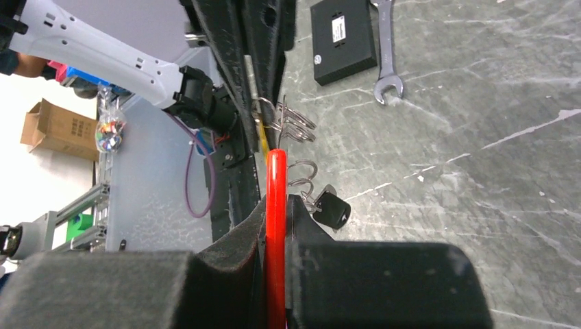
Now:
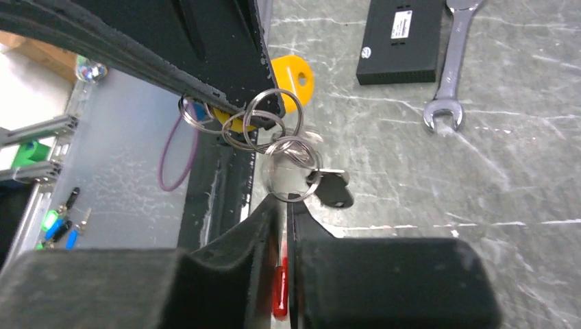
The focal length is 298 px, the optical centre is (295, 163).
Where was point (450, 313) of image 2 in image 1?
on the gripper
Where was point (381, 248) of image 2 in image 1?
on the gripper
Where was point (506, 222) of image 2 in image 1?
[456, 157]
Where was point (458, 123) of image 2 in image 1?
[400, 92]
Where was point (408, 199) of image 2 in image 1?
[379, 163]
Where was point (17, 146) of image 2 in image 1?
[66, 222]
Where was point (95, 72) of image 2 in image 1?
[112, 142]
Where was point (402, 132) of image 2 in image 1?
[362, 113]
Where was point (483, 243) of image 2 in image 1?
[443, 179]
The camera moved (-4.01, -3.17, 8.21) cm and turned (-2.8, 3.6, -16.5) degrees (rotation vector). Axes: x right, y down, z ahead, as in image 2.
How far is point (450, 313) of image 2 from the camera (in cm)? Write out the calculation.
In image 1: it moves with the camera, so can't triangulate
Depth ≈ 2.9 cm
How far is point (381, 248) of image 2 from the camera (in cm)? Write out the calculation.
In image 1: it moves with the camera, so can't triangulate
Depth ≈ 3.4 cm
